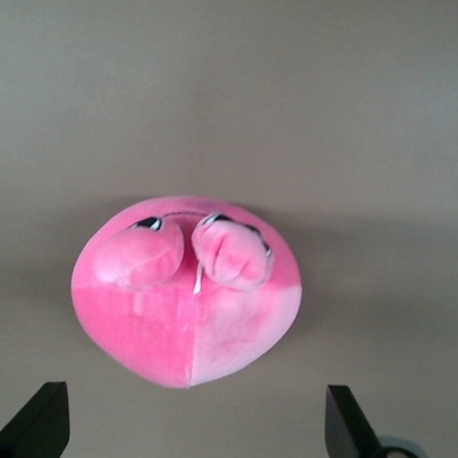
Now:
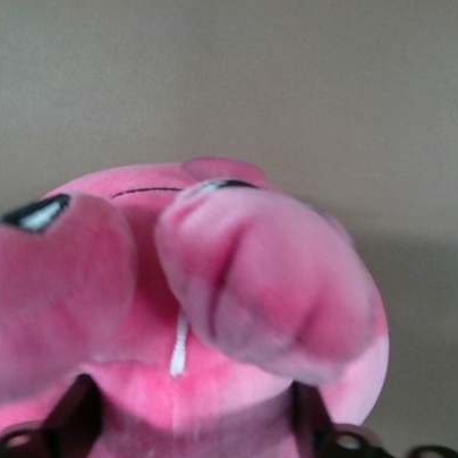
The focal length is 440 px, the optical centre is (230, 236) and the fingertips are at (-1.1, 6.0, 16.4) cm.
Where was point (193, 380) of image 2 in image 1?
[203, 296]
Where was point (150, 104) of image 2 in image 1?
[170, 150]
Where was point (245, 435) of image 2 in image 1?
[225, 323]
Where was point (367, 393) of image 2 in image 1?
[286, 315]
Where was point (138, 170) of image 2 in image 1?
[174, 201]
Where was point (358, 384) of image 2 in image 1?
[279, 308]
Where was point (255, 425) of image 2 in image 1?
[230, 319]
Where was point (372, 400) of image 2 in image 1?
[291, 321]
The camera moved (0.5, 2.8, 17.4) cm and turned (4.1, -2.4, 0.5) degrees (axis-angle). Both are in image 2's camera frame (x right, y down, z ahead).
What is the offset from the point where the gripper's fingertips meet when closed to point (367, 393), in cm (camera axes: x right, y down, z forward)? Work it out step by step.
Same point in image 1: (286, 315)
Lens distortion: small
Corrected for the turn = (286, 315) rotated by (-4.1, 2.4, -0.5) degrees = (307, 348)
Parallax in x = 307 - 367 = -60 px
Pixels from centre = 307 - 230 = 77 px
Depth = (focal length * move right - pixels from centre * move ahead) / parallax = (440 * 0.5 - 77 * 17.4) / (-60) = (220 - 1339.8) / (-60) = -1119.8 / (-60) = 18.7 cm
Right of the camera = (x - centre x) * depth / focal length = (367 - 230) * 18.7 / 440 = 5.8 cm
Down from the camera = (y - centre y) * depth / focal length = (393 - 236) * 18.7 / 440 = 6.7 cm
Offset = (right, down, depth) - fingertips = (5.8, 6.7, 18.7) - (-1.1, 6.0, 16.4) = (6.9, 0.7, 2.3) cm
Between the fingers? no
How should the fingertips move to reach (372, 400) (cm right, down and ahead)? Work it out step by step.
Same point in image 1: (291, 321)
Lens distortion: small
Corrected for the turn = (291, 321) rotated by (-4.1, 2.4, -0.5) degrees = (312, 354)
Parallax in x = 312 - 372 = -60 px
Pixels from centre = 312 - 230 = 82 px
Depth = (focal length * move right - pixels from centre * move ahead) / parallax = (440 * 0.5 - 82 * 17.4) / (-60) = (220 - 1426.8) / (-60) = -1206.8 / (-60) = 20.1 cm
Right of the camera = (x - centre x) * depth / focal length = (372 - 230) * 20.1 / 440 = 6.5 cm
Down from the camera = (y - centre y) * depth / focal length = (400 - 236) * 20.1 / 440 = 7.5 cm
Offset = (right, down, depth) - fingertips = (6.5, 7.5, 20.1) - (-1.1, 6.0, 16.4) = (7.6, 1.5, 3.7) cm
Between the fingers? no
